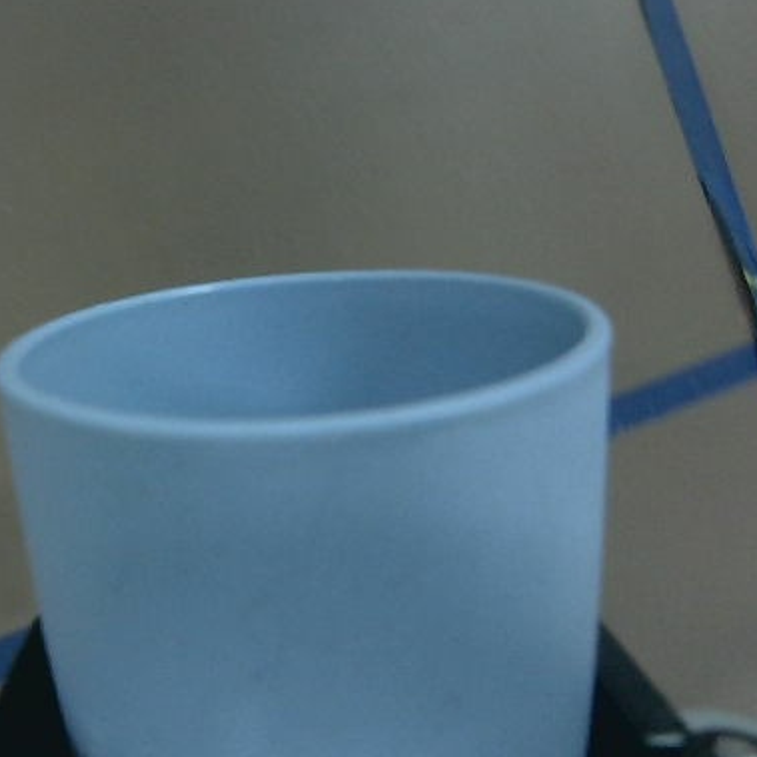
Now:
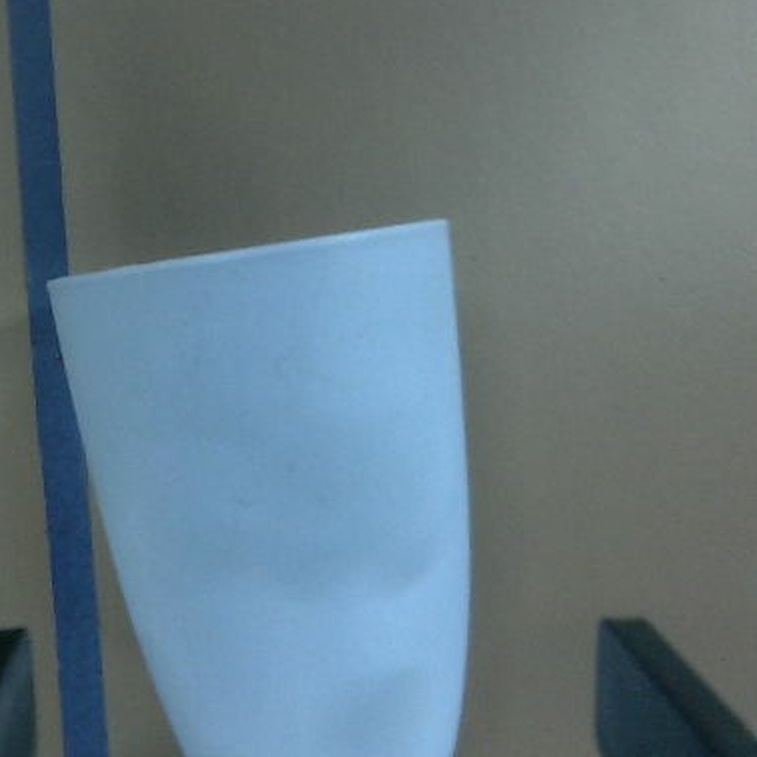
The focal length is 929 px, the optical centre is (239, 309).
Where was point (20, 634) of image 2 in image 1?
on the gripper
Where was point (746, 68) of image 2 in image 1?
out of view
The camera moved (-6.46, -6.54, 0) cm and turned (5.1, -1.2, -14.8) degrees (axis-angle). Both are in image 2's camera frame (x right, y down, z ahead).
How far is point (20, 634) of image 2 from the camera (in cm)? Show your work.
Match in image 1: it moves with the camera, so can't triangulate
Estimated depth ≈ 14.3 cm
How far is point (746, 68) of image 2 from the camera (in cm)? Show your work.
Match in image 1: out of view, so can't triangulate
Estimated depth ≈ 24.8 cm
